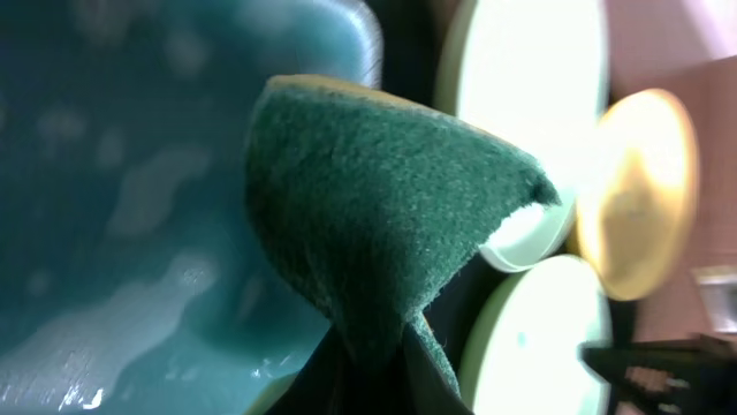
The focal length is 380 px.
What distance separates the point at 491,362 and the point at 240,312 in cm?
17.3

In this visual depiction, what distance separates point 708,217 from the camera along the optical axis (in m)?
0.72

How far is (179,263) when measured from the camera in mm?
125

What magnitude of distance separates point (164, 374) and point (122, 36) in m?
0.11

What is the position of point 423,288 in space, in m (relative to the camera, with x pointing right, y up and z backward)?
(0.011, -0.017, -0.080)

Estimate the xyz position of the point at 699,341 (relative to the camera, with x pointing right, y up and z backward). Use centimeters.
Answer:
(25.4, -10.3, -28.7)

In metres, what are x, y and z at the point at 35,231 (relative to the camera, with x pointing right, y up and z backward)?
(-0.092, -0.006, -0.101)

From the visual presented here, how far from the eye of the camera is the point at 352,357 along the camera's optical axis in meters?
0.08

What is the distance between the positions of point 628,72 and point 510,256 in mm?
331

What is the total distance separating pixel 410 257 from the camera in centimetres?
7.8

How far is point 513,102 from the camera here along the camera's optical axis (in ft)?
0.81

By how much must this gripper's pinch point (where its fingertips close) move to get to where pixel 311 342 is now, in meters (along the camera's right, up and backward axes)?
(-0.024, -0.023, -0.062)

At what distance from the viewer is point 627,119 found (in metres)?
0.34

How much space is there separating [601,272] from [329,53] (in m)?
0.33

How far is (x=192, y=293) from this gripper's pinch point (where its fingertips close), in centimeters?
6.9

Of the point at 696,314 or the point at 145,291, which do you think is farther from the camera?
the point at 696,314

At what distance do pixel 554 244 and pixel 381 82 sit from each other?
0.18 m

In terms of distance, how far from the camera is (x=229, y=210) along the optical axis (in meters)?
0.14

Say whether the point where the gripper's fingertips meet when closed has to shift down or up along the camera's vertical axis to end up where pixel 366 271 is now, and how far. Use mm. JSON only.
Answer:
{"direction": "up", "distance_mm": 21}

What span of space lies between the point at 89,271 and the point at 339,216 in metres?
0.08

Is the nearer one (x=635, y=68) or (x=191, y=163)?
(x=191, y=163)

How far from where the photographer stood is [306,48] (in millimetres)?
156

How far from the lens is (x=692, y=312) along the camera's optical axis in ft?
1.92

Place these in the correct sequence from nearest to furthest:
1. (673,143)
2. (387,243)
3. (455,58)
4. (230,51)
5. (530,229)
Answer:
(387,243) < (230,51) < (455,58) < (530,229) < (673,143)

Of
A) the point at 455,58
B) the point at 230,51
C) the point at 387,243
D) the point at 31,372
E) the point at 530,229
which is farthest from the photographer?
the point at 530,229

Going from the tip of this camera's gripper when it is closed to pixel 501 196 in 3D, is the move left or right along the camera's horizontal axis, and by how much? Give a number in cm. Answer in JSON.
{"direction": "right", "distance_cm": 2.9}

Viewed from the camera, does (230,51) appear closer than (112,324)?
No
